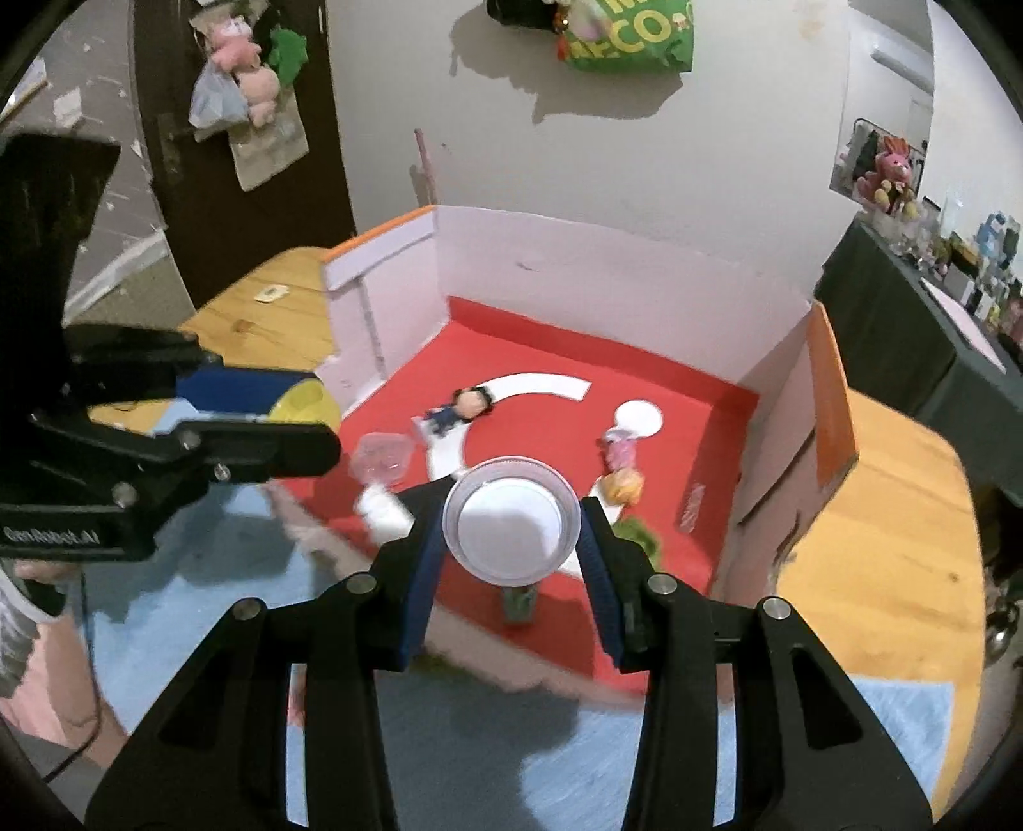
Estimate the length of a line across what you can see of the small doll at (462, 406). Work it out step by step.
Real size ~ 4.9 cm
Opposite edges: (419, 429), (490, 392)
Size in pixels = sqrt((490 - 419)**2 + (429 - 392)**2) = 80 px
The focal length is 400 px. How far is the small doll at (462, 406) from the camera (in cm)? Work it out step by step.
Depth = focal length * real size / size in pixels = 400 * 4.9 / 80 = 24.5 cm
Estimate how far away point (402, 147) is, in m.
1.139
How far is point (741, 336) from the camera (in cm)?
20.3
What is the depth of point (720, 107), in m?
0.626
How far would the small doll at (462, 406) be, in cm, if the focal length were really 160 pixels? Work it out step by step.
Depth = focal length * real size / size in pixels = 160 * 4.9 / 80 = 9.8 cm
